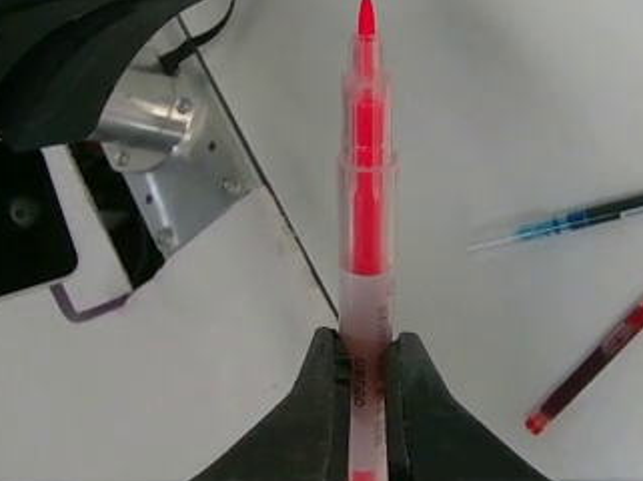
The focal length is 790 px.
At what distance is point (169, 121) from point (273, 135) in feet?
0.22

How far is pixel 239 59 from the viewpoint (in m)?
0.50

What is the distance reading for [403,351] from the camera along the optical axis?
0.13 meters

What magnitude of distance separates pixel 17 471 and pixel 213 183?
268mm

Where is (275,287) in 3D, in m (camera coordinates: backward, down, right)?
(-0.479, 0.028, -0.027)

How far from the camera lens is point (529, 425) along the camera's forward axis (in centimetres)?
39.7

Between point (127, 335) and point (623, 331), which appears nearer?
point (623, 331)

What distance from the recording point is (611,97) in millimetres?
384

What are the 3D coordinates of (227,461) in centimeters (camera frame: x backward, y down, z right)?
(-8.8, 2.4, -1.0)

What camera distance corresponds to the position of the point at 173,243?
0.51 metres

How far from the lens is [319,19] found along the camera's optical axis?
0.47 meters

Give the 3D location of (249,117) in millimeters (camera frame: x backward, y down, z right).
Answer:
(-496, -77, -44)

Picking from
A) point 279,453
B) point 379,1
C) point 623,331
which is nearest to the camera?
point 279,453

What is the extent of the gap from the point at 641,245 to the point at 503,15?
14.2 cm

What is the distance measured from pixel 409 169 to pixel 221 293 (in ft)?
0.48

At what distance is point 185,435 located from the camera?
0.51 meters

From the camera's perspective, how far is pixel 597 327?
15.14 inches

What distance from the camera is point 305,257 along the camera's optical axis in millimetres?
473

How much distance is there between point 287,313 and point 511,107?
17.8cm

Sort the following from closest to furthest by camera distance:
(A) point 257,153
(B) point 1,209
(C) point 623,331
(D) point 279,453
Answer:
1. (D) point 279,453
2. (B) point 1,209
3. (C) point 623,331
4. (A) point 257,153

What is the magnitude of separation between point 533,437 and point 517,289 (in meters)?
0.08

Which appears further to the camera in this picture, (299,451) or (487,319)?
(487,319)

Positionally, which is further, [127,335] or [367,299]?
[127,335]
